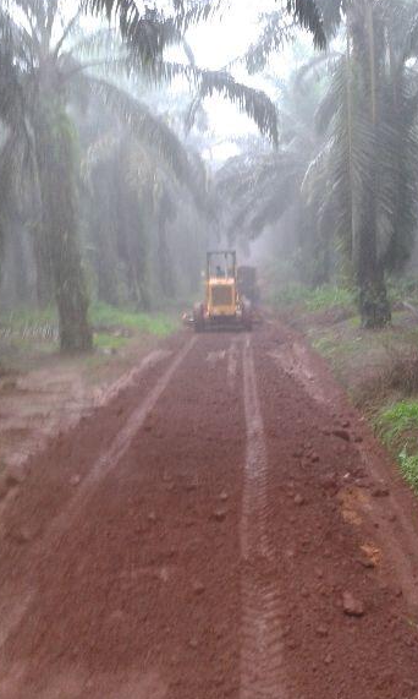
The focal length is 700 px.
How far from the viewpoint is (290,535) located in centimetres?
533

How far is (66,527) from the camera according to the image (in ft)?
18.4

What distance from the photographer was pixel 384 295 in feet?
49.1

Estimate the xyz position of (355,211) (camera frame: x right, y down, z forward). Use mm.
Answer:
(2746, -2595, 13171)

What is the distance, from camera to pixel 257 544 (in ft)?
17.0

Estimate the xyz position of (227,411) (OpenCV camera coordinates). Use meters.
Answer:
(0.26, 0.85, 9.50)

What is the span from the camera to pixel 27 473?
7101 mm

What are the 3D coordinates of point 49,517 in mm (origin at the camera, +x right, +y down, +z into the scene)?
(-1326, 1392, 5817)

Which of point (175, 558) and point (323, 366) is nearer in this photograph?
point (175, 558)

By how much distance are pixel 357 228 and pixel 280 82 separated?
16747mm

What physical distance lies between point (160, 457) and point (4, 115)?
21.5 feet

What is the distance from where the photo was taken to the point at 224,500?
20.1 feet

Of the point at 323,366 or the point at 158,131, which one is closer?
the point at 323,366

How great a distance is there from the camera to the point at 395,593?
14.8 ft

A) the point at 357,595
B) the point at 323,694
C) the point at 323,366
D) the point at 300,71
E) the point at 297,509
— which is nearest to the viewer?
the point at 323,694

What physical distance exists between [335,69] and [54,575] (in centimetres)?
1269

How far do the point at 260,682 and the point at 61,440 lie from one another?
5158mm

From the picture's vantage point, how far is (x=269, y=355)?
14.8 meters

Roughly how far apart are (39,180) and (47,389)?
4949mm

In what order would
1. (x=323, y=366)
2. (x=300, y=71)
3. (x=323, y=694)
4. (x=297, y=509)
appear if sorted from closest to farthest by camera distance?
(x=323, y=694), (x=297, y=509), (x=323, y=366), (x=300, y=71)

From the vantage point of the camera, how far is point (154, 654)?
3839 mm

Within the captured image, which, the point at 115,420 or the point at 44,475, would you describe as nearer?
the point at 44,475

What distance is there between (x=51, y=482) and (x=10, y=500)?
18.9 inches
